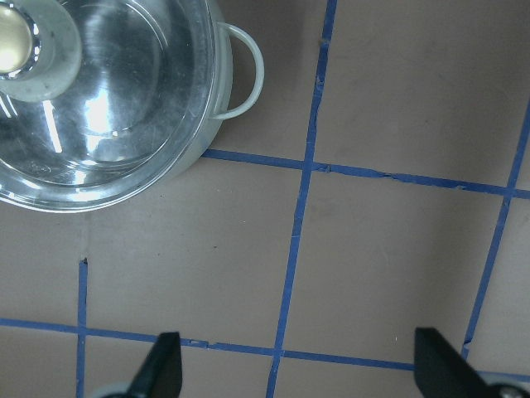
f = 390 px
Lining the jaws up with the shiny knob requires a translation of 6.2 inches left and 5.8 inches up.
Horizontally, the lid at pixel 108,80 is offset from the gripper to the left.
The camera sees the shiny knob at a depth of 8.7 inches.
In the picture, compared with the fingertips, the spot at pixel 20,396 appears lower.
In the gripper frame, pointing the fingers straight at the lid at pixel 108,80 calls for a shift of 6.3 inches left and 5.7 inches up.
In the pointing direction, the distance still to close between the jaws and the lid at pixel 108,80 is 8.5 inches.
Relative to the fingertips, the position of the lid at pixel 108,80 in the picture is higher.
